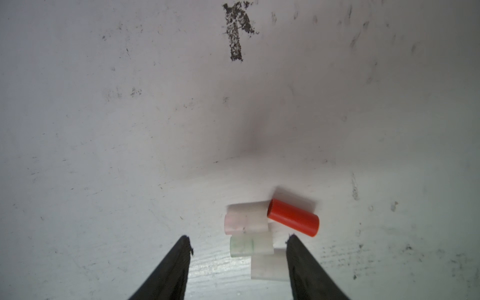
From the gripper's fingertips, what is the position of the dark scribble, in centimeters? Axes: x right, y down, z forward.
=> (-0.3, -14.3, 5.0)
